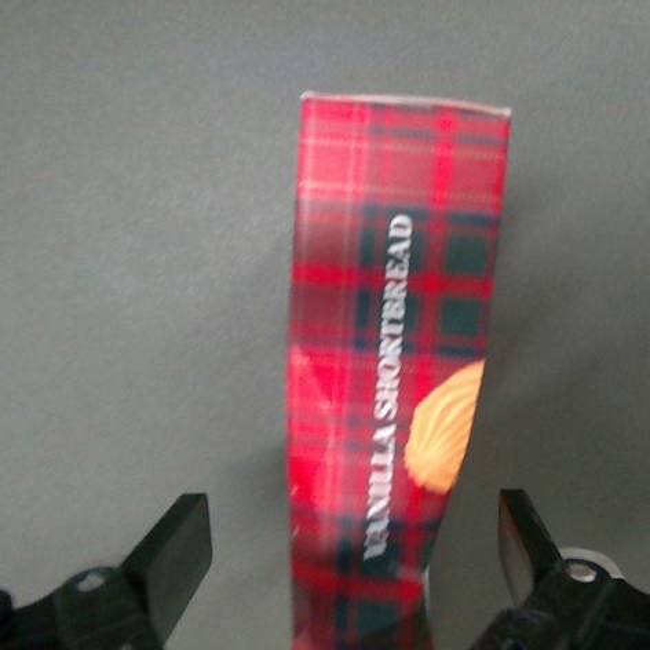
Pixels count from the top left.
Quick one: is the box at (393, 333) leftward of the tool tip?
no
